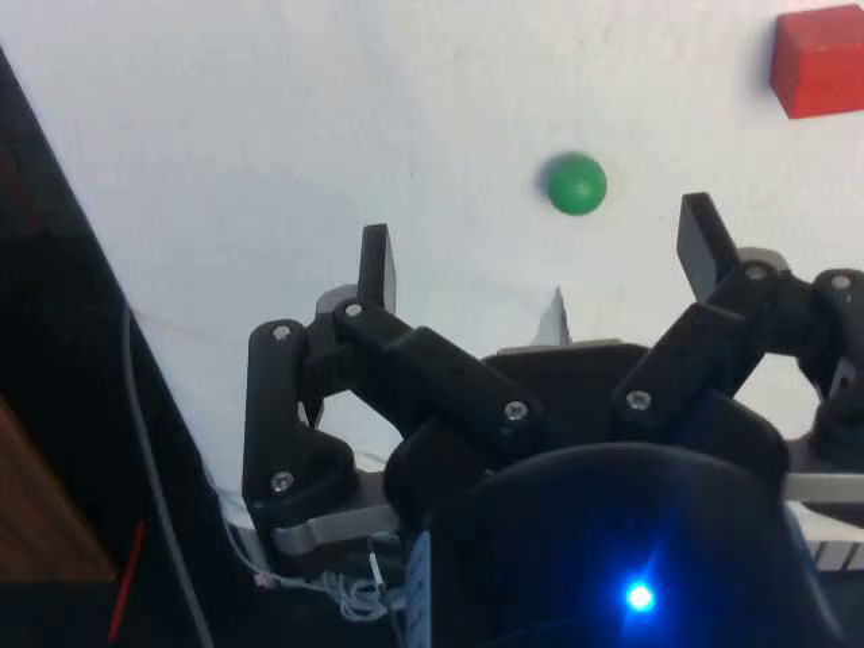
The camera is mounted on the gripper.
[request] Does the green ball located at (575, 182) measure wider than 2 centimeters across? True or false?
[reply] true
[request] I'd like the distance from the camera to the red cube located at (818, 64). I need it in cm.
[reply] 50.1
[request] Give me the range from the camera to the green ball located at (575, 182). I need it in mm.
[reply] 583
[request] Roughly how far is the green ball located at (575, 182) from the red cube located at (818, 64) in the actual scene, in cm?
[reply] 16.5
